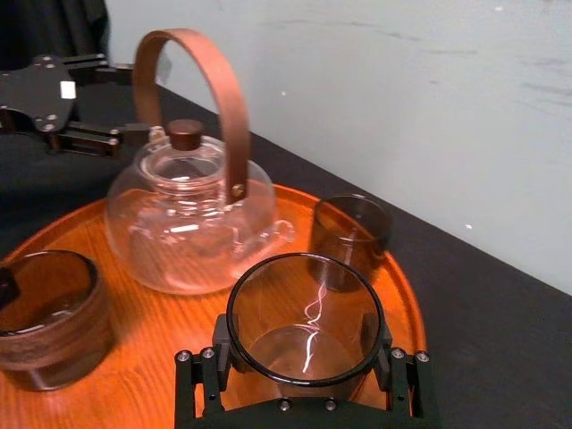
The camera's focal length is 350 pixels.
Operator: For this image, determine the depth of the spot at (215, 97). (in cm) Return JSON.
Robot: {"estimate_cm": 21.3}
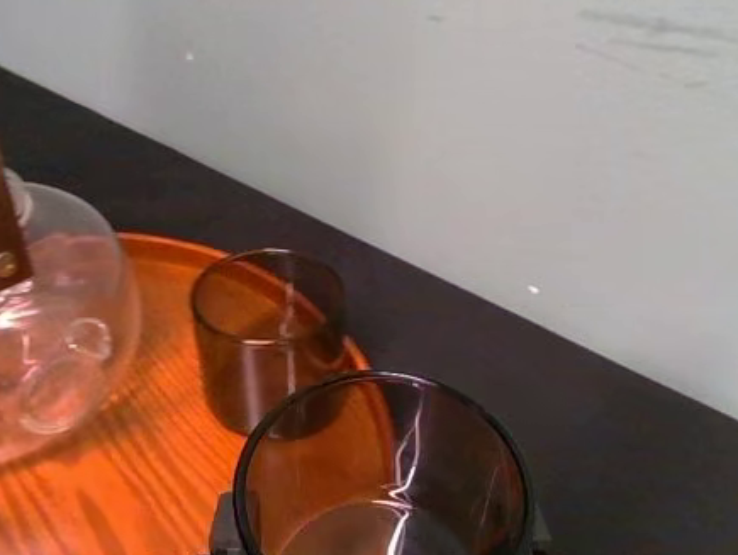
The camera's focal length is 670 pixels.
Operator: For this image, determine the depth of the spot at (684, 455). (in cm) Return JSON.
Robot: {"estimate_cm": 30.4}
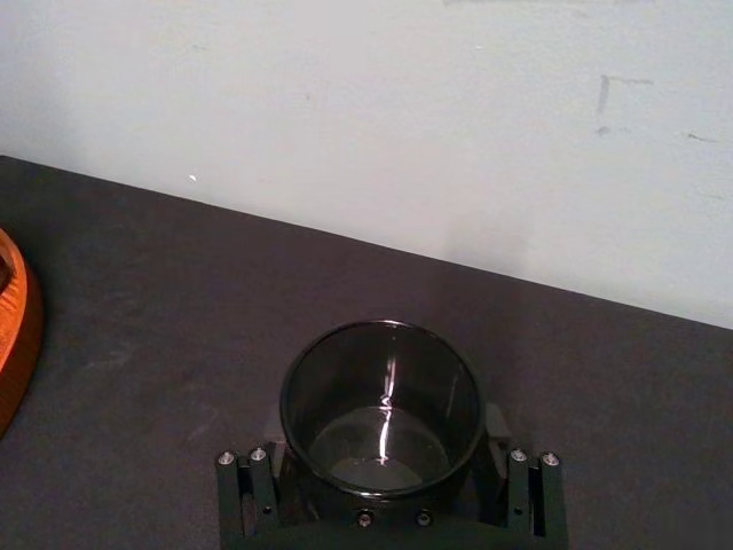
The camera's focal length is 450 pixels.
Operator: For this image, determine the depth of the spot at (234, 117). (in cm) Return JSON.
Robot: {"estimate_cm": 28.7}
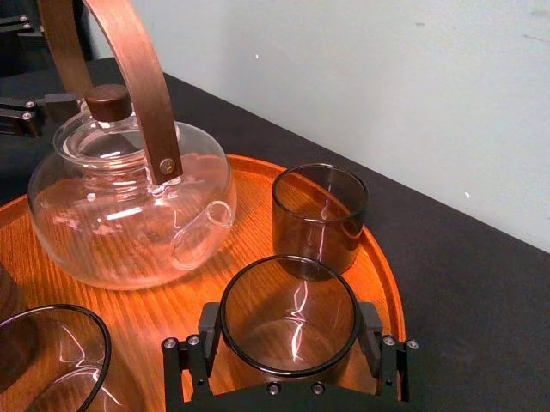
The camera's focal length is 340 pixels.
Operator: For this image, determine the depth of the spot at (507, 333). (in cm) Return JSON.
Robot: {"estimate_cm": 21.9}
